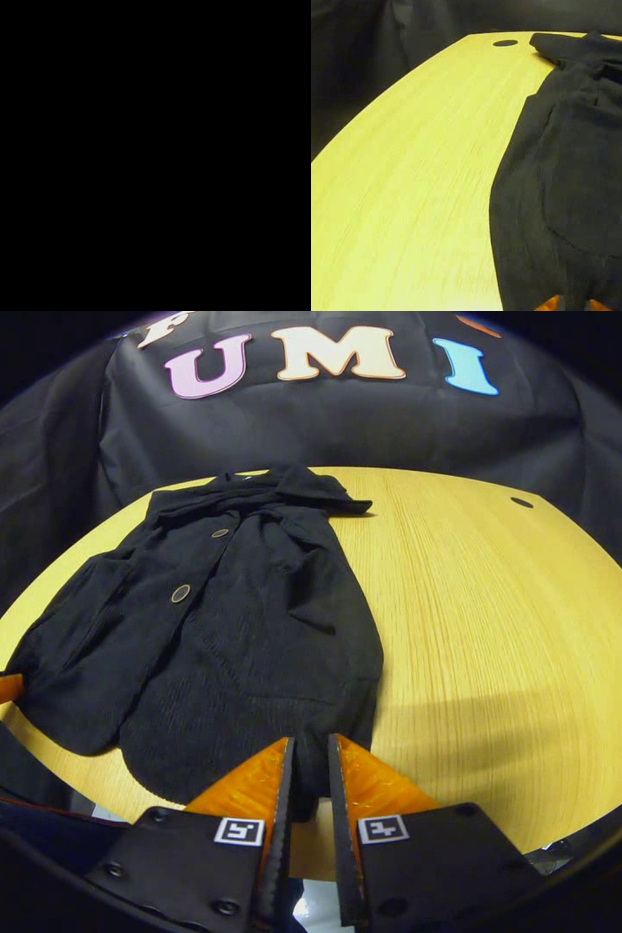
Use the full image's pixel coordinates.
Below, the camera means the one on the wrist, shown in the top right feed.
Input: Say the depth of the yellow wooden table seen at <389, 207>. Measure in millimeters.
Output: About 205 millimeters
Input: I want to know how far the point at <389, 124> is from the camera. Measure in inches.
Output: About 12 inches
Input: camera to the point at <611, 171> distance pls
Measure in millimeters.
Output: About 170 millimeters
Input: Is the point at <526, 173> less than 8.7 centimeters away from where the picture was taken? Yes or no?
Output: No
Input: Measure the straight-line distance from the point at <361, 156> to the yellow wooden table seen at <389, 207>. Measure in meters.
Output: About 0.09 meters
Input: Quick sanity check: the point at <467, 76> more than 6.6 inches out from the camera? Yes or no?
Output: Yes
